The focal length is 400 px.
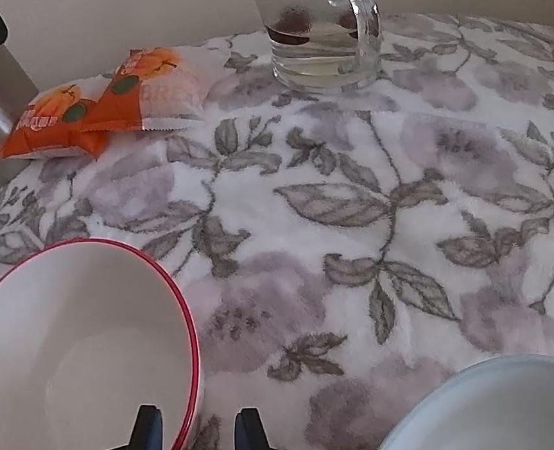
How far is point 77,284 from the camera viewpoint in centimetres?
16.0

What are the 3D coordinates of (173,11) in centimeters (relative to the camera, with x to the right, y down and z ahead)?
(-9.0, -22.4, 35.4)

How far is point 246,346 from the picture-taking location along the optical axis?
0.572 feet

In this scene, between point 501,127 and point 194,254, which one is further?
point 501,127

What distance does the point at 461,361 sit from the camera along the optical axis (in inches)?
6.15

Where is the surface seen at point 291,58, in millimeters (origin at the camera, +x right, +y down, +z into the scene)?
(15, -122, 271)

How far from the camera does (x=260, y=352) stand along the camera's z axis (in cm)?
17.2

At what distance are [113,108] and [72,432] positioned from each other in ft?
0.699

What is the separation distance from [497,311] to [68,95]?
32.2 cm

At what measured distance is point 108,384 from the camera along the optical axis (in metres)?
0.166

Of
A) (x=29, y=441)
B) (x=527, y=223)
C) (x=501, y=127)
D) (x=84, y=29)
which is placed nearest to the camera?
(x=29, y=441)

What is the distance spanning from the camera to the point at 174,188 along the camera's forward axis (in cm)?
23.7

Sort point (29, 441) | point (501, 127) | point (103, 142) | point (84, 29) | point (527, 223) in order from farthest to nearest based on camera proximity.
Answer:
point (84, 29) > point (103, 142) > point (501, 127) > point (527, 223) > point (29, 441)

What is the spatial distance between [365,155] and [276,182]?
5.6 cm

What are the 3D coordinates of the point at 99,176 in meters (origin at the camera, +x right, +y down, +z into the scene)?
(-0.123, -0.039, 0.261)

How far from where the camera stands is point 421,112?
25.0 cm

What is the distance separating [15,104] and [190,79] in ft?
0.518

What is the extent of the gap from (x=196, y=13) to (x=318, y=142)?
0.745ft

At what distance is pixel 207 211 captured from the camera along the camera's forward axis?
0.223 m

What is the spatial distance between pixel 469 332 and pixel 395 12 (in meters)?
0.325

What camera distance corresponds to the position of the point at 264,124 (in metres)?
0.258

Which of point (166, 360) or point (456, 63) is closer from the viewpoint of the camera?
point (166, 360)

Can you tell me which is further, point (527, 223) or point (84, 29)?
point (84, 29)
